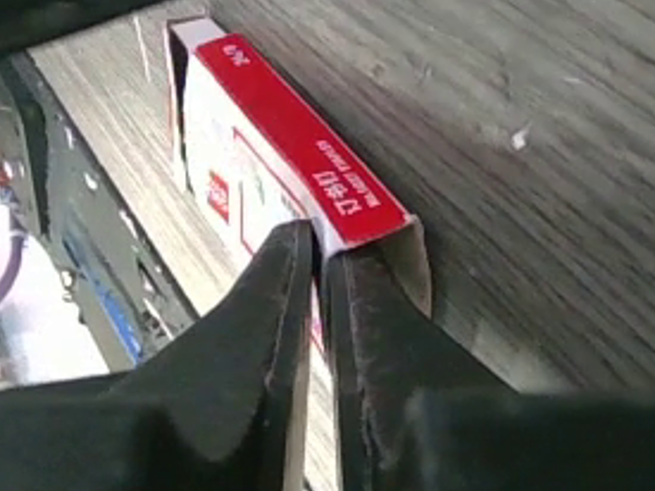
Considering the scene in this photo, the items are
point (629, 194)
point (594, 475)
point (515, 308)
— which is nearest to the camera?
point (594, 475)

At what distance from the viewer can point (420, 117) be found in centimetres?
13.4

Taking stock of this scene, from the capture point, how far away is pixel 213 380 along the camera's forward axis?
0.285 feet

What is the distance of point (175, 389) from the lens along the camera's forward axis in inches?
3.32

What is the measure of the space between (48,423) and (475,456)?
1.7cm

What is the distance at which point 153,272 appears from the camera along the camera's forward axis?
11.56 inches

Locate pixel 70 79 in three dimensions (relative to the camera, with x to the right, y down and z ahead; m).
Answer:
(-0.088, -0.056, 0.315)

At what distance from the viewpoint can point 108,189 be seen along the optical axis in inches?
12.30

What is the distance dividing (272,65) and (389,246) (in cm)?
5.2

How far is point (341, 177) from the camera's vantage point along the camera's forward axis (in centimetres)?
14.3

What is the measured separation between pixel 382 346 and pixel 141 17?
158 mm

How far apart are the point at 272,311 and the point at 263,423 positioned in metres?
0.025

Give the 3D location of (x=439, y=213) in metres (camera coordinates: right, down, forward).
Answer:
(0.016, -0.005, 0.138)

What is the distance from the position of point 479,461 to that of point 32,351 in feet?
1.868

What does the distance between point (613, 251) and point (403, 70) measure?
0.042m

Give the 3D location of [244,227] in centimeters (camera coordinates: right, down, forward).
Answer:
(-1.5, -0.4, 17.2)

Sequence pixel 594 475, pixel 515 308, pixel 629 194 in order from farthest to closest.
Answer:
pixel 515 308, pixel 629 194, pixel 594 475

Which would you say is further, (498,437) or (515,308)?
(515,308)

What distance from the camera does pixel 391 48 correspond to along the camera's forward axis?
5.27 inches

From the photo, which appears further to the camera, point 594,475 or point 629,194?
point 629,194

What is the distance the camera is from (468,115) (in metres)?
0.123

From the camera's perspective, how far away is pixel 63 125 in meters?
0.342
